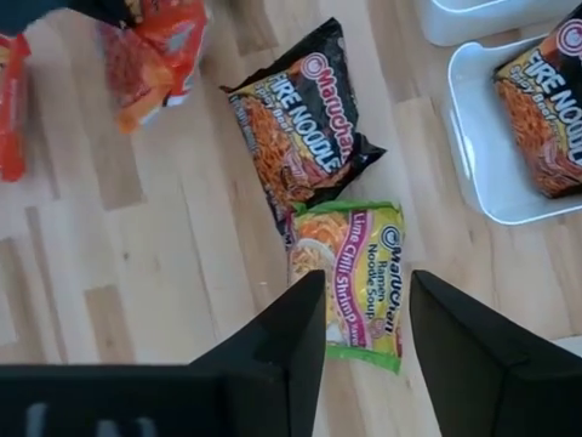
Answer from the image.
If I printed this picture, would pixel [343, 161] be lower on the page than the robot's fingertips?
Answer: Nope.
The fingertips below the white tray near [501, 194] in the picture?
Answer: Yep.
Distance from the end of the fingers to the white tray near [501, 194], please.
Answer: Roughly 29.5 cm.
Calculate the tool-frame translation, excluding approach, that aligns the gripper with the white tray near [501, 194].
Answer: Right 14.5 cm and down 5.0 cm.
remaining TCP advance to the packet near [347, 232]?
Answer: Roughly 22.8 cm.
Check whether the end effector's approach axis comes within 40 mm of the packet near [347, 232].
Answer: Nope.
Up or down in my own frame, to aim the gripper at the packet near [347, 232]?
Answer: Down.
